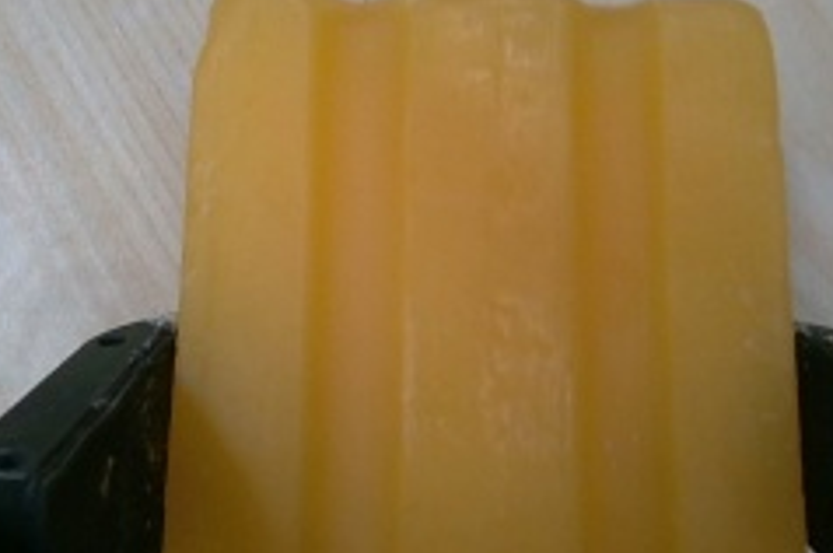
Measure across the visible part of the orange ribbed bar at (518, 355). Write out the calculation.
Real size ≈ 6.3 cm
Edges: (180, 355), (789, 355)
Size in the image = 789 - 180 = 609 px
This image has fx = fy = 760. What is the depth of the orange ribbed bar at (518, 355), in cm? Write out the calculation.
Depth = focal length * real size / size in the image = 760 * 6.3 / 609 = 7.9 cm
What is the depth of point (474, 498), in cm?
7.4
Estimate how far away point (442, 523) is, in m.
0.074
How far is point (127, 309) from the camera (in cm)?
11.8
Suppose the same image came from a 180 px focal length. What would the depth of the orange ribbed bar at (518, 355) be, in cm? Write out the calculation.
Depth = focal length * real size / size in the image = 180 * 6.3 / 609 = 1.9 cm
